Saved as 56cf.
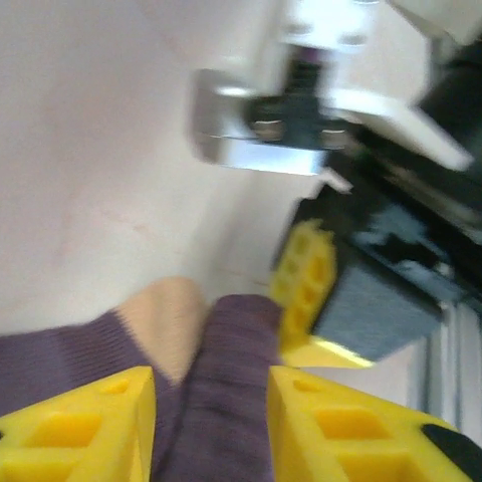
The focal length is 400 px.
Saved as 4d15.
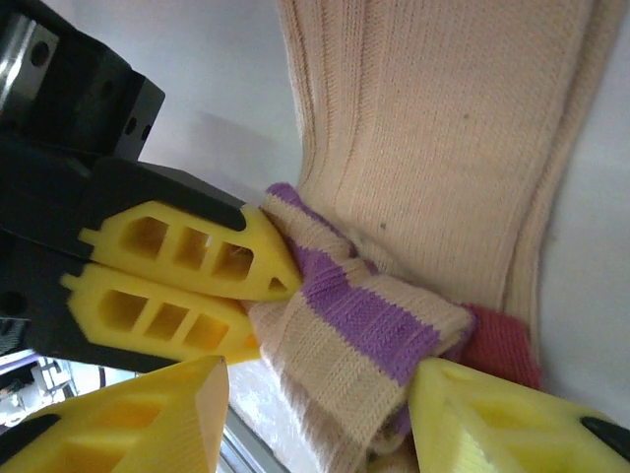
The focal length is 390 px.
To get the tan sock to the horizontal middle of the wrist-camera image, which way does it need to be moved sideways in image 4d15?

left

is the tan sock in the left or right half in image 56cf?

left

